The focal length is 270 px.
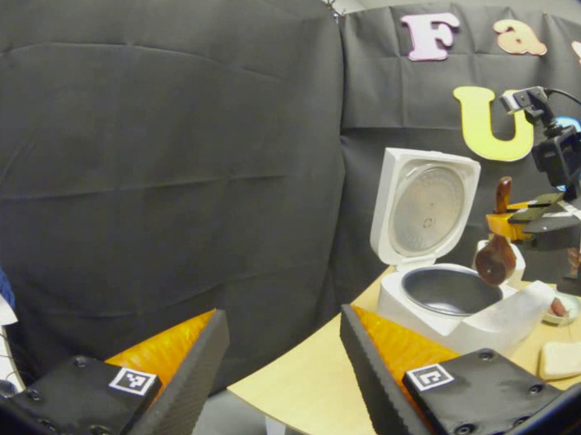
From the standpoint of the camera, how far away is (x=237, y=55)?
67.5 cm

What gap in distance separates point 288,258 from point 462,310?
0.691 metres

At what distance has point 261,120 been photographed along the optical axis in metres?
0.817

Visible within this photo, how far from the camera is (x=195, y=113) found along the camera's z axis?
63.3cm

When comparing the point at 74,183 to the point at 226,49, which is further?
the point at 226,49

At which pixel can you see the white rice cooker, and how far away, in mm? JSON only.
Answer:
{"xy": [457, 305], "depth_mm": 499}

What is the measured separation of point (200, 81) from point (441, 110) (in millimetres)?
911

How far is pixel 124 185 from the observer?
0.536m

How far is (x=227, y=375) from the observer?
2.966 ft

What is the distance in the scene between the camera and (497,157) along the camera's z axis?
724 mm

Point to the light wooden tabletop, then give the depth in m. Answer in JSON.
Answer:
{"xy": [301, 391], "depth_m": 0.334}

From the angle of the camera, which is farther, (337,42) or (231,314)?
(337,42)

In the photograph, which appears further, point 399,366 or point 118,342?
point 118,342

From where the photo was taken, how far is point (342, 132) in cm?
115.4

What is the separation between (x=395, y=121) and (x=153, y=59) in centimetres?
95.5

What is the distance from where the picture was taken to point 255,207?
87.0 cm

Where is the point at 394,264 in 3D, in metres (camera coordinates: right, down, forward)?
(0.224, 0.119, 0.525)

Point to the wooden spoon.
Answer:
(495, 256)

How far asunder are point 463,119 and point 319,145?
628 millimetres

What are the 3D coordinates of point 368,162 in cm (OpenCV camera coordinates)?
(34.8, -27.3, 108.8)
